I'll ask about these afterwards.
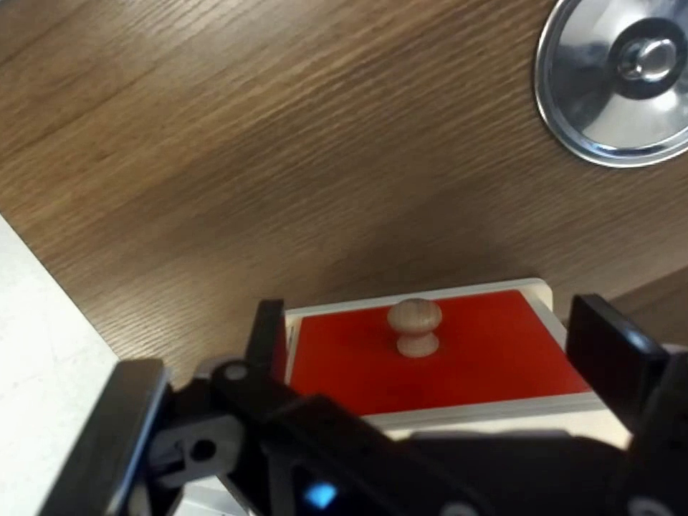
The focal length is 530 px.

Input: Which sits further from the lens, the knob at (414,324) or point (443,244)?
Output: point (443,244)
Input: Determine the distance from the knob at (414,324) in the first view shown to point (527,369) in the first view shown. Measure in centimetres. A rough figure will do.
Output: approximately 5cm
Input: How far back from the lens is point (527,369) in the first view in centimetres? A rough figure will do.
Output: approximately 21cm
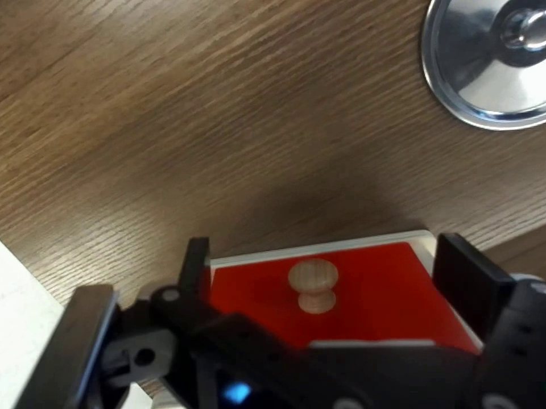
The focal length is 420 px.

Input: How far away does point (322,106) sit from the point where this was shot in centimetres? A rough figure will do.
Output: approximately 22cm
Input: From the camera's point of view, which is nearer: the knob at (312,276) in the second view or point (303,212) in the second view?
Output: the knob at (312,276) in the second view
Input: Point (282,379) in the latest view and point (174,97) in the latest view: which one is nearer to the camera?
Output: point (282,379) in the latest view
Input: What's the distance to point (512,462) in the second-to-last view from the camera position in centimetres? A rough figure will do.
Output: approximately 9cm
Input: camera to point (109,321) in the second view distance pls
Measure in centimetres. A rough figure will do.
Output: approximately 10cm
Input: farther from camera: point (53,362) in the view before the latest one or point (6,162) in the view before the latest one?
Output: point (53,362) in the view before the latest one
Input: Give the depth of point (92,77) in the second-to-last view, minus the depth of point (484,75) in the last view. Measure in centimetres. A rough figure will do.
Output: 5cm
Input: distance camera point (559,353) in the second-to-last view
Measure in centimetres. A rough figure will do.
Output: approximately 21cm
